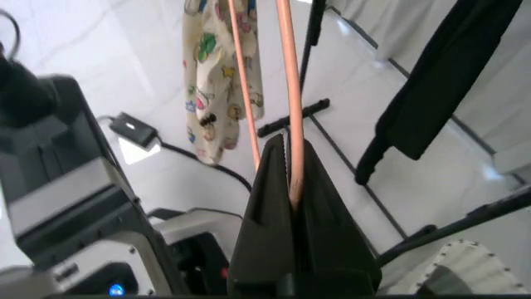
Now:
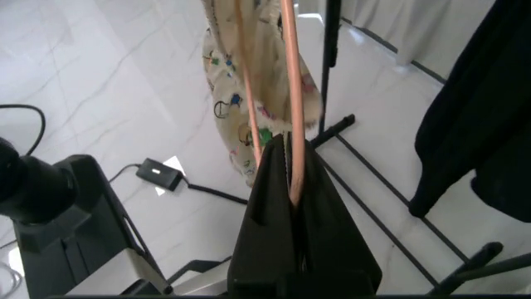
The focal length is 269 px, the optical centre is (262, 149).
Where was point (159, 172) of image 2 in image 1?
[133, 127]
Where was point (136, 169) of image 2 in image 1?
[110, 121]
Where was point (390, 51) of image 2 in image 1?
[371, 46]
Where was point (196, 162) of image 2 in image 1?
[171, 123]
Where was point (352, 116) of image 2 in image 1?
[327, 100]
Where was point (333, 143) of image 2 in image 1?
[306, 122]
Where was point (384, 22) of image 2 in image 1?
[370, 18]
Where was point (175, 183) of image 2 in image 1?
[148, 140]
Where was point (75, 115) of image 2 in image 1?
[49, 59]
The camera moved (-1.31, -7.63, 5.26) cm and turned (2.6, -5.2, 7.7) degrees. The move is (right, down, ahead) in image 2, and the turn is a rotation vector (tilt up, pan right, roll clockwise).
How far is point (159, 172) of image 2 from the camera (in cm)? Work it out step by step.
Same point in image 1: (133, 127)
Lens distortion: small
Corrected for the turn = (133, 127) rotated by (-2.6, 5.2, -7.7) degrees = (161, 155)
Disparity in y = 155 - 172 = -17 px
Pixels from centre = 155 - 149 = 6 px
Depth = (focal length * move down - pixels from centre * move ahead) / disparity = (269 * (-7.63) - 6 * 5.26) / (-17) = (-2052.47 - 31.56) / (-17) = -2084.03 / (-17) = 122.6 cm
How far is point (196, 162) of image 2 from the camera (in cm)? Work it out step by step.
Same point in image 1: (171, 123)
Lens distortion: small
Corrected for the turn = (171, 123) rotated by (-2.6, 5.2, -7.7) degrees = (196, 146)
Disparity in y = 146 - 162 = -16 px
Pixels from centre = 146 - 149 = -3 px
Depth = (focal length * move down - pixels from centre * move ahead) / disparity = (269 * (-7.63) - (-3) * 5.26) / (-16) = (-2052.47 - (-15.78)) / (-16) = -2036.69 / (-16) = 127.3 cm
